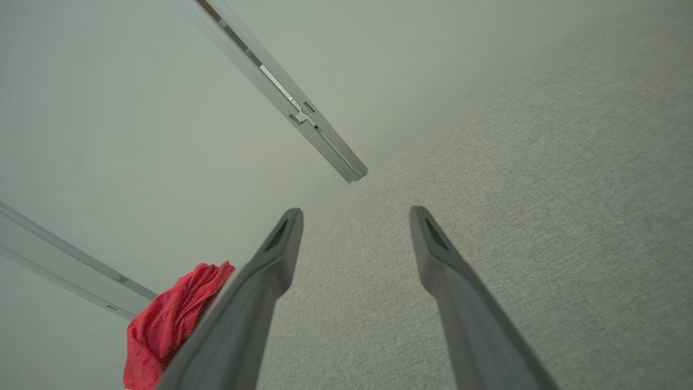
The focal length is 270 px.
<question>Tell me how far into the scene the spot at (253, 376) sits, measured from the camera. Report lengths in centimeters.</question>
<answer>6.2 centimetres</answer>
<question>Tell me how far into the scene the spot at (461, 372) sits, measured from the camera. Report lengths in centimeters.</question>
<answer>6.4 centimetres</answer>
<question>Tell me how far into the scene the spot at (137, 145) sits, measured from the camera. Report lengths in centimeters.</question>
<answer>75.8 centimetres</answer>
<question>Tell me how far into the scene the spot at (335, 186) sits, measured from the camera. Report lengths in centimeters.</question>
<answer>82.8 centimetres</answer>
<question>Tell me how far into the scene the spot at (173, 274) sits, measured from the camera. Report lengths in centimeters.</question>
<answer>103.8 centimetres</answer>
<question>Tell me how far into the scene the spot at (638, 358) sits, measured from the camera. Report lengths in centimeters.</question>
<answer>12.7 centimetres</answer>
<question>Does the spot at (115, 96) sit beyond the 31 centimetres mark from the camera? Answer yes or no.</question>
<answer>yes</answer>
